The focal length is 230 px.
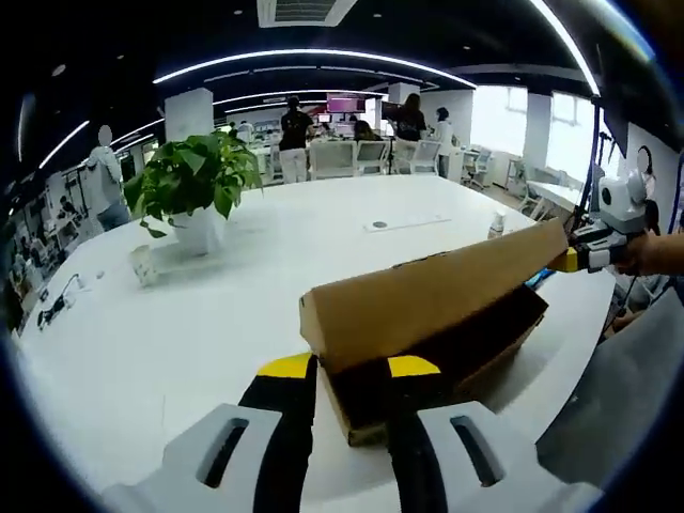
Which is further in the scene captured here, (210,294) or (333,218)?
(333,218)

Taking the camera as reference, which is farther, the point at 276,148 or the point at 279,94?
the point at 279,94

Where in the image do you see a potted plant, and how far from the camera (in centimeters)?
(192,187), 36.4 centimeters

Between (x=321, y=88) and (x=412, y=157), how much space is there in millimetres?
4603

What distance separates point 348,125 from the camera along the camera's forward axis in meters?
3.120

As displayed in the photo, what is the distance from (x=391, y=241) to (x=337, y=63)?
5640mm

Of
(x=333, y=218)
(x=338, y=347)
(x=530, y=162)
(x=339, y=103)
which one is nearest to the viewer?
(x=338, y=347)

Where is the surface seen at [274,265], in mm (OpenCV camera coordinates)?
(-157, 25, 454)

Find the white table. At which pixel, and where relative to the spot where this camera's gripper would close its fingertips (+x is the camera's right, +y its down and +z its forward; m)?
[214,310], offset (-0.233, 0.048, 0.210)

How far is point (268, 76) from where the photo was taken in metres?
4.063

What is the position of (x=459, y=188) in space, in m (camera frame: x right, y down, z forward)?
(0.556, -0.330, 1.017)

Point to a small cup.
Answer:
[139,264]

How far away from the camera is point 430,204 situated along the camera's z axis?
77.7 centimetres

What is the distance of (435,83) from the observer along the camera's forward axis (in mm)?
4715

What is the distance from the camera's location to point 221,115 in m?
4.828

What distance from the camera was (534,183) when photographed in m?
1.676

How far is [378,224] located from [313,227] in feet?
0.588

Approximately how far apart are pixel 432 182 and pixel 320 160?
143.8 cm

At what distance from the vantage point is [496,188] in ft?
13.660

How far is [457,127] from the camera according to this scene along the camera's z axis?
4.781m
